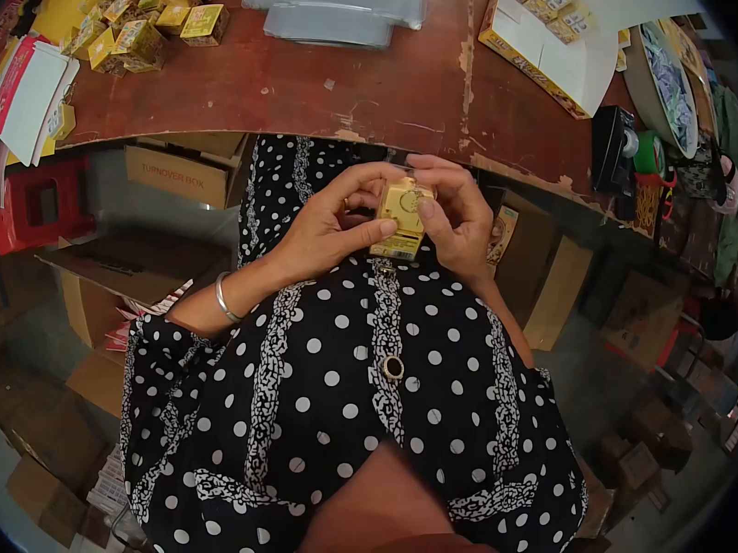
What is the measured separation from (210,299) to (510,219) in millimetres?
852

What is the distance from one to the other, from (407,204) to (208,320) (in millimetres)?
248

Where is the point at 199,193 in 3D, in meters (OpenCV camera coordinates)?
(-0.475, -0.234, 0.678)

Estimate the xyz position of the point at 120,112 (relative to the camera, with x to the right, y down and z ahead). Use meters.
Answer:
(-0.341, -0.226, 0.229)

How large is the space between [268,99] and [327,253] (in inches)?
7.87

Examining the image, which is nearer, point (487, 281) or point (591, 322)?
point (487, 281)

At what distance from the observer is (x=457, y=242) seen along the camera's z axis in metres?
0.260

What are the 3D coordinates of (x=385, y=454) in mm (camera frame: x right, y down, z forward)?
(12, 114, 158)

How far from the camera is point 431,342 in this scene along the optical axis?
20.8 centimetres

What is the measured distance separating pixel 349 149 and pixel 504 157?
0.819 ft

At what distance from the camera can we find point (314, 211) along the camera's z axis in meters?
0.249

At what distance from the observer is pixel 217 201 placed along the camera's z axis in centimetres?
70.1

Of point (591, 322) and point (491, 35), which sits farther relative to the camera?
point (591, 322)

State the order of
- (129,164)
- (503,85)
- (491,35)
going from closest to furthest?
(491,35), (503,85), (129,164)

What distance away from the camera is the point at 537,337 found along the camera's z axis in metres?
0.876

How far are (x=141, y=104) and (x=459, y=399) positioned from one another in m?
0.486

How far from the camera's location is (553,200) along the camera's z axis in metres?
1.048

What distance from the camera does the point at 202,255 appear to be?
0.985 m

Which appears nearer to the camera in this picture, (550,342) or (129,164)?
(129,164)

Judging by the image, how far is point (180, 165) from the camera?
635mm

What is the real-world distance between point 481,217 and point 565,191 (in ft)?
0.767

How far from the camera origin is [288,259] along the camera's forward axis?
26.2cm

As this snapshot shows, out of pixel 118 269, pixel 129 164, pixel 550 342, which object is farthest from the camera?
pixel 550 342
